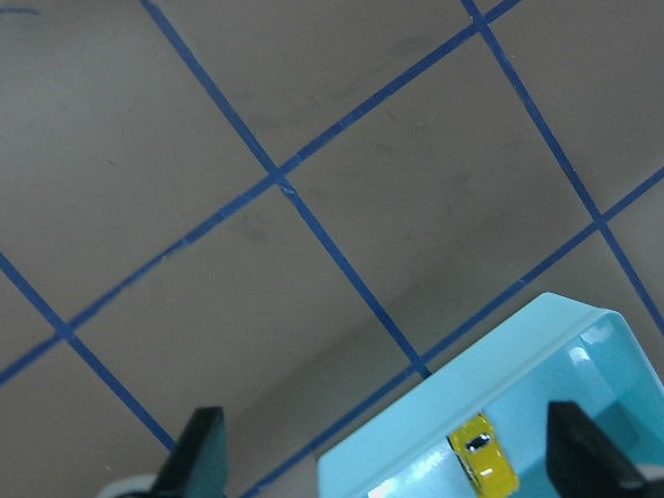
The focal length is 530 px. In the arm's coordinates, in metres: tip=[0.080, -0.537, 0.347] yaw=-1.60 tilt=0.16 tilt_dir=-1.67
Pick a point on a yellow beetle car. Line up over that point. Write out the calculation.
Yellow beetle car: pixel (475, 446)
Going straight down, the gripper lands at: (298, 248)
Offset right in the image ≈ 0.169 m
Offset up in the image ≈ -0.203 m
Image right, in the arm's axes = (cos(yaw), sin(yaw)) = (cos(-1.60), sin(-1.60)) = (-0.029, -1.000)
Image up, in the arm's axes = (-sin(yaw), cos(yaw)) = (1.000, -0.029)
Move = offset right × image right + offset up × image up = 0.169 × (-0.029, -1.000) + (-0.203) × (1.000, -0.029) = (-0.208, -0.163) m
New position = tip + move = (0.080, -0.537) + (-0.208, -0.163) = (-0.128, -0.700) m
Length of the move = √((-0.208)² + (-0.163)²) = 0.264 m
Lined up to begin with (within 0.02 m)? 0.264 ≥ 0.02, so no
